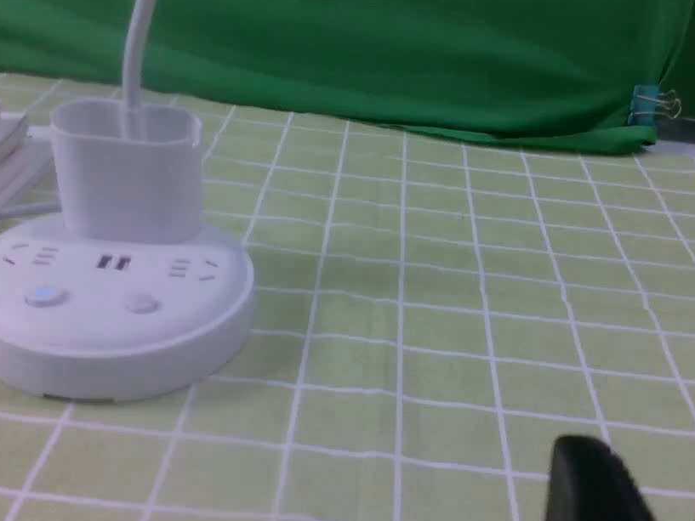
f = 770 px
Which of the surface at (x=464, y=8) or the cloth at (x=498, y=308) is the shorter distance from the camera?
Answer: cloth at (x=498, y=308)
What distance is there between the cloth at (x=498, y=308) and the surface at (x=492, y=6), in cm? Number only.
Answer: 29.5
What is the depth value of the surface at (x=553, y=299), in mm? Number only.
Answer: 449
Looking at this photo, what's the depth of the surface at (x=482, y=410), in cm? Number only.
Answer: 36.0
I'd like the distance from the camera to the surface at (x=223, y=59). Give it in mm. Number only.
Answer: 660
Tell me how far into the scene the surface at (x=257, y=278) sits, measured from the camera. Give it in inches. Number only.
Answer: 17.3
